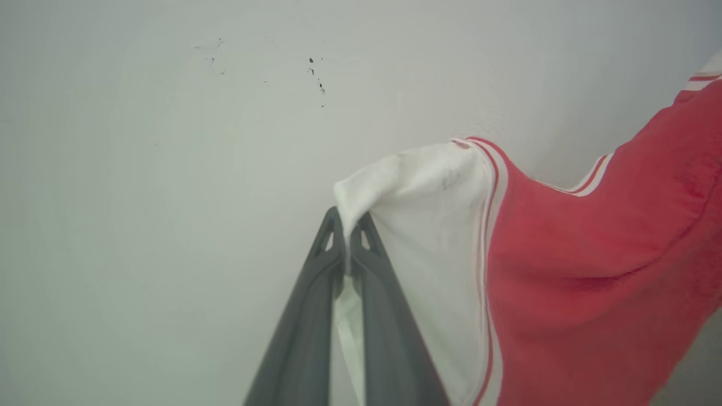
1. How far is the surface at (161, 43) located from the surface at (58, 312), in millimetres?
265 millimetres
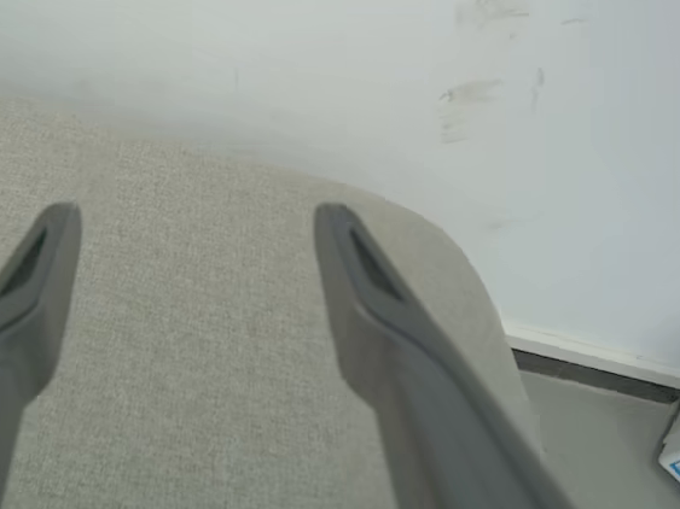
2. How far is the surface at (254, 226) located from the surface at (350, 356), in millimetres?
288 millimetres
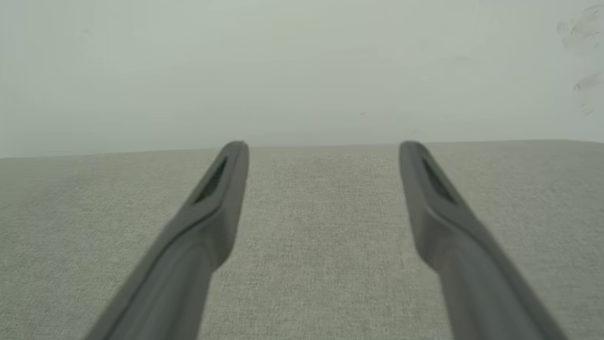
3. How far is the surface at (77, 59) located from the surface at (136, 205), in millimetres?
457 millimetres
